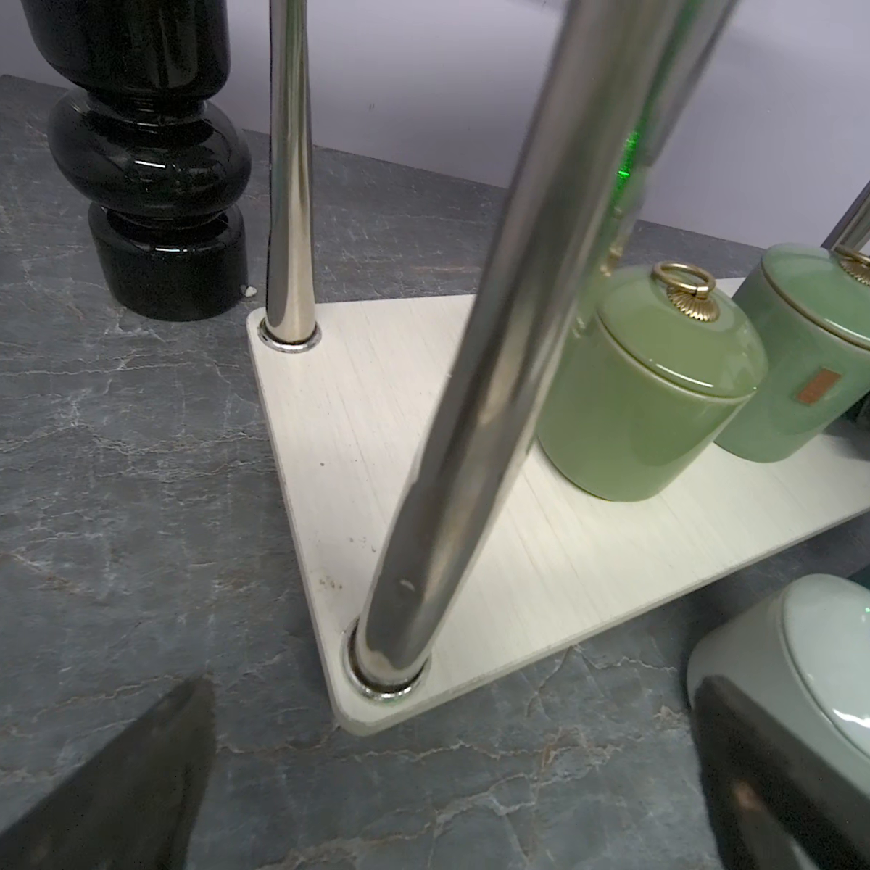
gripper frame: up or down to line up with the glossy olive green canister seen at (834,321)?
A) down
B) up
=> B) up
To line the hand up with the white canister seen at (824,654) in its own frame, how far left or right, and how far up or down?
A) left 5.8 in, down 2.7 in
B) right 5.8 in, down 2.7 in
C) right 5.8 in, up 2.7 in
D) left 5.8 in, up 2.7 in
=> B) right 5.8 in, down 2.7 in
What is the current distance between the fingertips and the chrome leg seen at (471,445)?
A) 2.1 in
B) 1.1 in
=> A) 2.1 in
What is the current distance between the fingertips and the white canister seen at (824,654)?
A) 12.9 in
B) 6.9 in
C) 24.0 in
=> B) 6.9 in
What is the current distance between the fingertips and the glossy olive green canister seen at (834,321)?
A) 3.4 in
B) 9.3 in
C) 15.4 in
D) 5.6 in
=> B) 9.3 in
